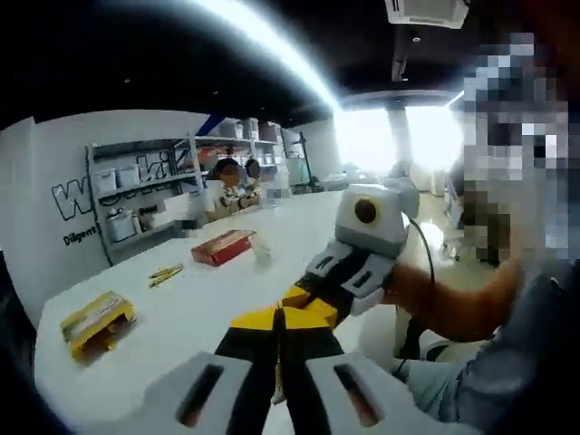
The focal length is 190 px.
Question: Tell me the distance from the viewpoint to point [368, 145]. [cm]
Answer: ~433.2 centimetres

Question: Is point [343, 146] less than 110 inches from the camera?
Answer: No

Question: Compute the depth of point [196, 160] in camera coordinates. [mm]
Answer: ~2365 millimetres

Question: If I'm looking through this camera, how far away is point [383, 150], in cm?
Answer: ~419.4 centimetres

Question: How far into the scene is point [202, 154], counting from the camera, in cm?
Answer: ~301.1 centimetres

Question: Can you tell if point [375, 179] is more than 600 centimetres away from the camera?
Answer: No

